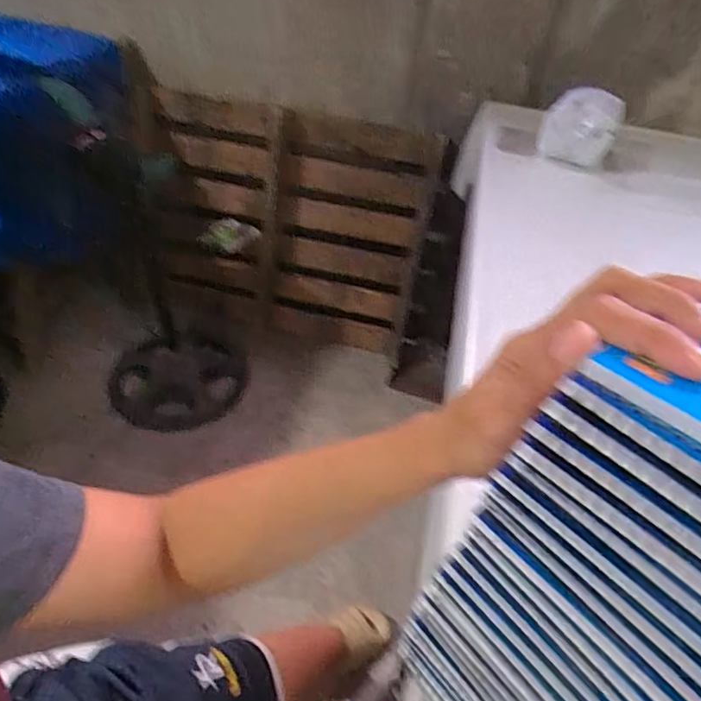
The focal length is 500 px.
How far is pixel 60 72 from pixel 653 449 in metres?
1.365

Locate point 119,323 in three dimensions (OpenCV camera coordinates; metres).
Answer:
(-0.705, -0.083, 1.518)

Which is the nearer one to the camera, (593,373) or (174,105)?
(593,373)

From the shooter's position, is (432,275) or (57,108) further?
(432,275)

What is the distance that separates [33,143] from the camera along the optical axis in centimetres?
113.2

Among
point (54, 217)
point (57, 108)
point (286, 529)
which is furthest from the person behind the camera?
point (54, 217)

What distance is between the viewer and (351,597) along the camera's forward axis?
1.127 metres

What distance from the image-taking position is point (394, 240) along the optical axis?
4.864 feet

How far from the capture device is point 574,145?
1011mm

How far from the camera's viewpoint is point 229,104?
1373 millimetres

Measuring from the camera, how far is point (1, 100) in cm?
110.1

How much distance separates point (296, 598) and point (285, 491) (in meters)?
0.941

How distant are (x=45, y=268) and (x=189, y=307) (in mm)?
481

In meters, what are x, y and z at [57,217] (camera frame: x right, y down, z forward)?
(-0.733, -0.333, 1.243)

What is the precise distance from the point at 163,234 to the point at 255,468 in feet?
5.197

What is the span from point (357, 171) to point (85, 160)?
0.723 meters

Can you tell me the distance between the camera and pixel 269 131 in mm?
1362

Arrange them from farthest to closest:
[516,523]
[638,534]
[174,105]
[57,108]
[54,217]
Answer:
[174,105] > [54,217] > [57,108] > [516,523] > [638,534]

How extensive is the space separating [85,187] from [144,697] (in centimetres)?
117.9

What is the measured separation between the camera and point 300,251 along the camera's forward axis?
1566mm

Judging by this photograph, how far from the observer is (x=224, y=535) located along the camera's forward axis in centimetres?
30.9

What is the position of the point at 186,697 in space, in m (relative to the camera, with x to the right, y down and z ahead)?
(-0.143, 0.303, 0.432)

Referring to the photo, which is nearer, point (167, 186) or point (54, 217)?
point (54, 217)
